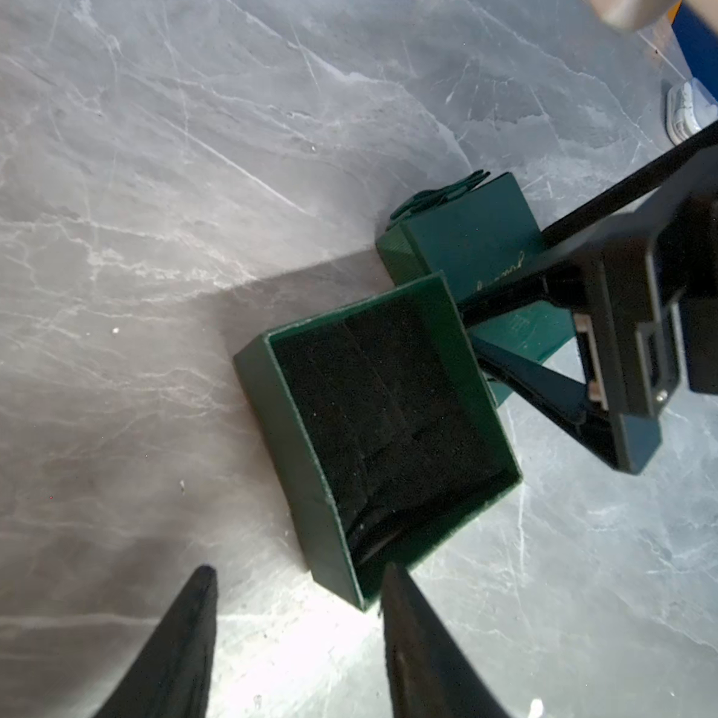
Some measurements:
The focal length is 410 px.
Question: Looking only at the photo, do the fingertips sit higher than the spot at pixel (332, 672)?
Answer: yes

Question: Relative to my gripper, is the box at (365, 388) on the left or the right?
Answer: right

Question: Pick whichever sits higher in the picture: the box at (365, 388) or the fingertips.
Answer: the box at (365, 388)

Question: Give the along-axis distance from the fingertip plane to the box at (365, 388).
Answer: about 2.7 in

